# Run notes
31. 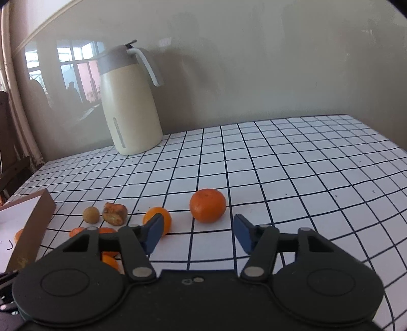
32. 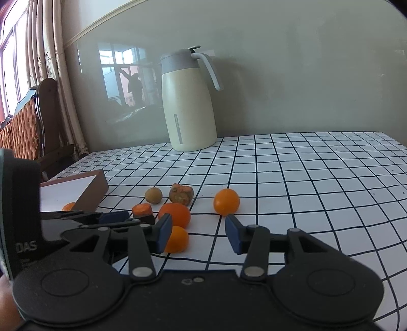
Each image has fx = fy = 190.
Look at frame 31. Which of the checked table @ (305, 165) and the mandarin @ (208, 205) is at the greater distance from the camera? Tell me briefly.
The checked table is more distant.
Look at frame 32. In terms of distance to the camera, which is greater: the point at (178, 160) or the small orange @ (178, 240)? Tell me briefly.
the point at (178, 160)
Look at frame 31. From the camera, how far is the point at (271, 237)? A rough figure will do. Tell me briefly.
The depth is 0.08 meters.
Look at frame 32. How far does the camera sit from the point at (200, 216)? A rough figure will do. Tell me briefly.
Looks like 0.26 meters.
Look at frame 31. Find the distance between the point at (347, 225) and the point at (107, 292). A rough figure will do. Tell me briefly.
I'd say 0.24 meters.
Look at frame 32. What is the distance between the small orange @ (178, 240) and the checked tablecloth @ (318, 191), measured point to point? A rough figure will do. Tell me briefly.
0.21 meters or so.
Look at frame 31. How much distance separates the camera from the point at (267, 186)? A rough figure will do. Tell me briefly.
0.26 meters or so.
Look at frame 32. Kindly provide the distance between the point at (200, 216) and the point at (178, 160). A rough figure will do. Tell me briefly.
approx 0.23 meters
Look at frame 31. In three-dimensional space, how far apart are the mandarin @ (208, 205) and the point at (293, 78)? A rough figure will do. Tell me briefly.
I get 0.47 meters.
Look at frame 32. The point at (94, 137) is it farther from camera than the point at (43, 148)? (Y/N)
Y.
